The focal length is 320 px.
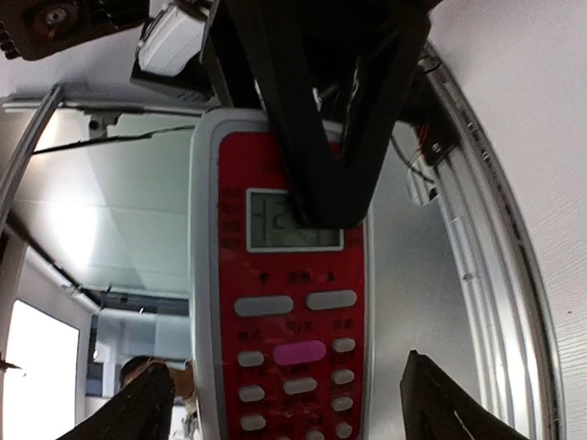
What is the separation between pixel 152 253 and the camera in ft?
7.328

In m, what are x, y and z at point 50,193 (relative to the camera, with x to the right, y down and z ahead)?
(-1.384, -0.157, 1.489)

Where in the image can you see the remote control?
[280, 303]

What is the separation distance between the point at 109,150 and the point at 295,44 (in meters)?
1.428

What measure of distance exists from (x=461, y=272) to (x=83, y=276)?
3.373 metres

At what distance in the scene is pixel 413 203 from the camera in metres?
0.499

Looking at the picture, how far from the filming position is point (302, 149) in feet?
0.262

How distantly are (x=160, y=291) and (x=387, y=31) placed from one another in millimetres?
3490

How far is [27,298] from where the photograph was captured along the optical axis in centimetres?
211.6

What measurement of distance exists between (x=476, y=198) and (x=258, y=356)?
0.392 meters

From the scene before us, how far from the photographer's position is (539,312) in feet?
0.848

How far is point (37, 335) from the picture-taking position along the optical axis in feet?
5.298

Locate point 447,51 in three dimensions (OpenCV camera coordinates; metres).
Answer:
(0.267, -0.281, 0.428)

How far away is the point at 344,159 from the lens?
89 millimetres

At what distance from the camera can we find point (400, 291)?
51.3cm

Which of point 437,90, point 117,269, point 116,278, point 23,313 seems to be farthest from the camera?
point 116,278

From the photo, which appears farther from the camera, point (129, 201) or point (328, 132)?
point (129, 201)

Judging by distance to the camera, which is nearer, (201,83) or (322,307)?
(322,307)
